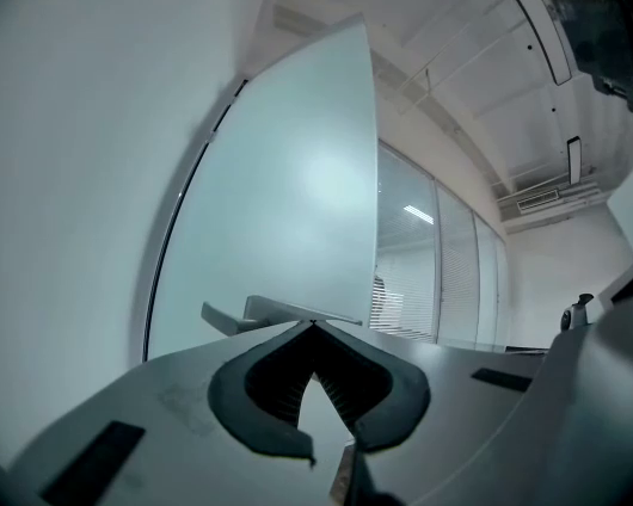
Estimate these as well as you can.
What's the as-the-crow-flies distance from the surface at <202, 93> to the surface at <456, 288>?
Close to 245.6cm.

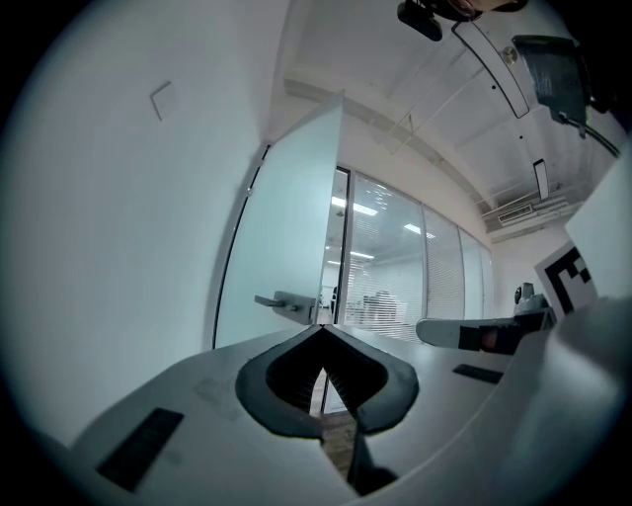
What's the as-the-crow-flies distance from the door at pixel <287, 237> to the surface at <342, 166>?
Close to 126.8cm.

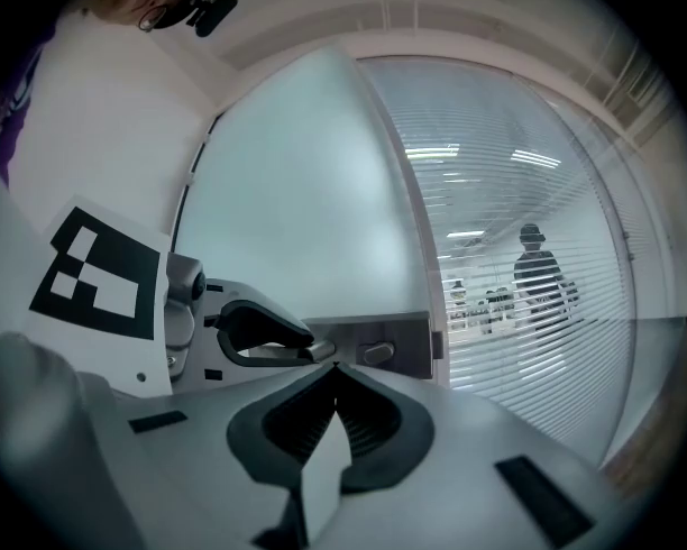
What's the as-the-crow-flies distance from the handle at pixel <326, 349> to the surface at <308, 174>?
Close to 44.2cm.

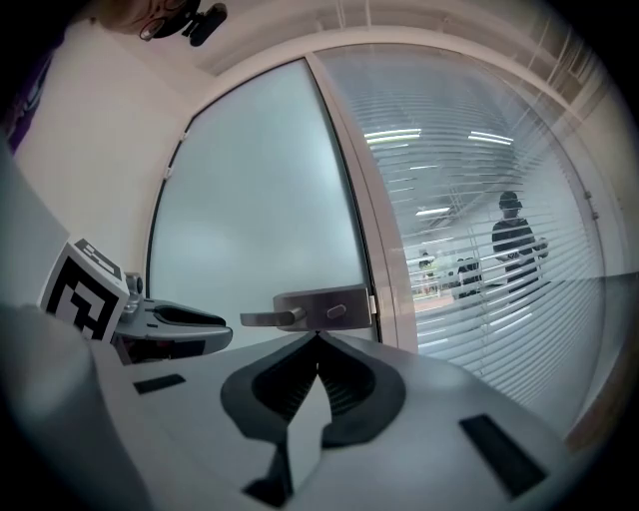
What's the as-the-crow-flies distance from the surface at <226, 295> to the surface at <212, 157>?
Close to 53.7cm.

